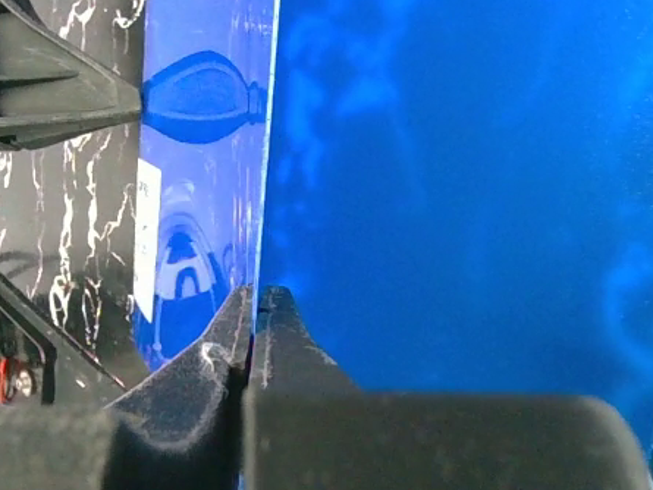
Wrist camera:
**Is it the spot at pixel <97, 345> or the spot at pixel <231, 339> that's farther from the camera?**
The farther one is the spot at pixel <97, 345>.

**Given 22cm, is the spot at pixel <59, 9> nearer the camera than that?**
No

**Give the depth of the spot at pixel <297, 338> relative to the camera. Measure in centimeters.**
10.6cm.

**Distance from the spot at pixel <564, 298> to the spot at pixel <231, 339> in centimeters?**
They're about 11.5cm apart.

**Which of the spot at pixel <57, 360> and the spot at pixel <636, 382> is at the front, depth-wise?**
The spot at pixel <636, 382> is nearer the lens.

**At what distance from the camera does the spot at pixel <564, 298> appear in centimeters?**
I'd say 18.6cm.

